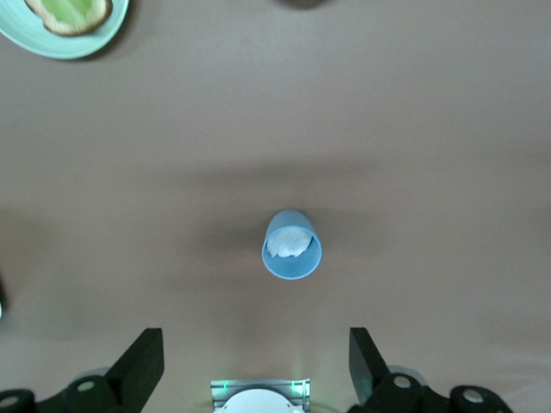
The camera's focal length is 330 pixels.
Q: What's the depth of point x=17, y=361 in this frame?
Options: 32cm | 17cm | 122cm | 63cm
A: 63cm
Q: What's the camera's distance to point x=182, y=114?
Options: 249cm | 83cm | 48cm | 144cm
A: 48cm
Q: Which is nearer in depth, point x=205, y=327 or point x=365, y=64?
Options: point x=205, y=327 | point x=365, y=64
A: point x=365, y=64
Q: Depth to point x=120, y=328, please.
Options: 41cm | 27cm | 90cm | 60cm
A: 60cm
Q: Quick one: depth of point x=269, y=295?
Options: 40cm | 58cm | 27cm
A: 58cm
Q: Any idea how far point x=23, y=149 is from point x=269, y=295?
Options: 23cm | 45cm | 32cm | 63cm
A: 45cm
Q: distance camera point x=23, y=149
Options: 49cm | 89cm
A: 49cm
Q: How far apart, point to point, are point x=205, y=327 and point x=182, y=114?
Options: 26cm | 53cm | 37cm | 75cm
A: 37cm
